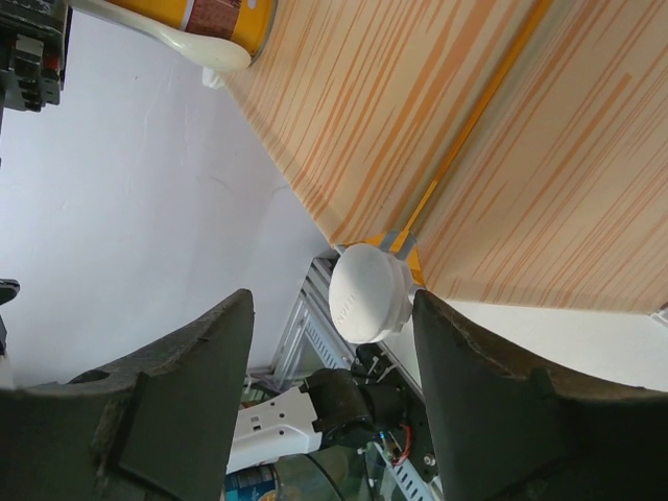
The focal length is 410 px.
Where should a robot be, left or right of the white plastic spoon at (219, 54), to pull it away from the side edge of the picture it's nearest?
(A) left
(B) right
(B) right
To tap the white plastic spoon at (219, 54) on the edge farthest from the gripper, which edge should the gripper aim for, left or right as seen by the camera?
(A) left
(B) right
(A) left
